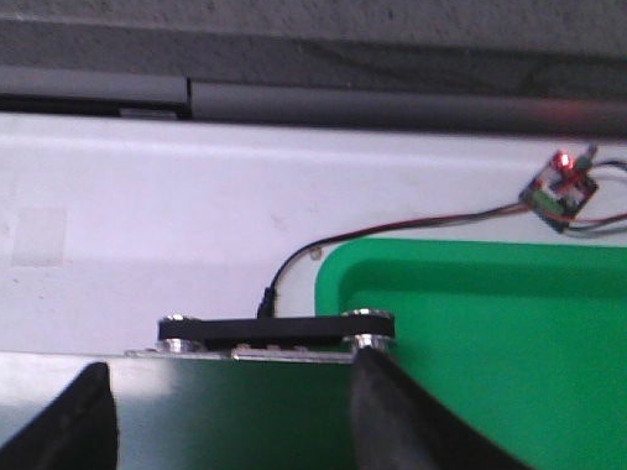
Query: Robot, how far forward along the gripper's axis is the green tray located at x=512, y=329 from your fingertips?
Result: Approx. 21.7 cm.
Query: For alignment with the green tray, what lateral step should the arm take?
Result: Roughly 16.6 cm to the right.
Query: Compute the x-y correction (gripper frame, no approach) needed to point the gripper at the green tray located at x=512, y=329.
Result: It's 16.6 cm to the right and 10.7 cm down in the gripper's frame.
